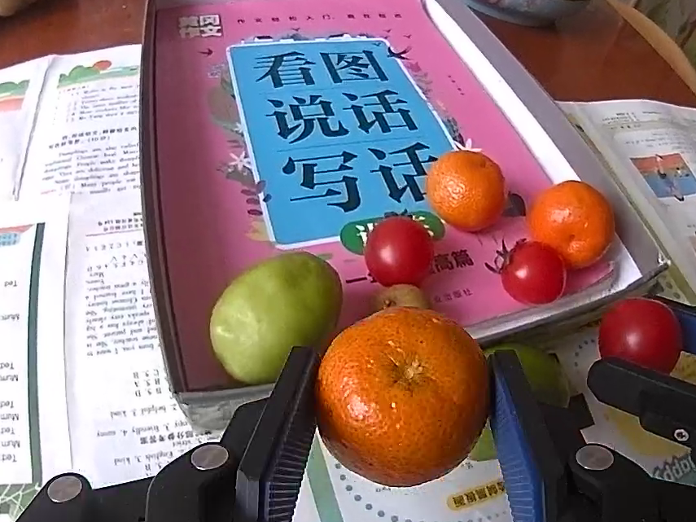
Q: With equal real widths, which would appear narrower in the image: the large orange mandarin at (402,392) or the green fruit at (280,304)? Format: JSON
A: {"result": "the green fruit"}
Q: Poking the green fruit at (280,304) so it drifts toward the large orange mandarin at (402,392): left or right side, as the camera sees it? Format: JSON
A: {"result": "left"}
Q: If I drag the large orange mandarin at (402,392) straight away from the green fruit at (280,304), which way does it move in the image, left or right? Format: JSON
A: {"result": "right"}
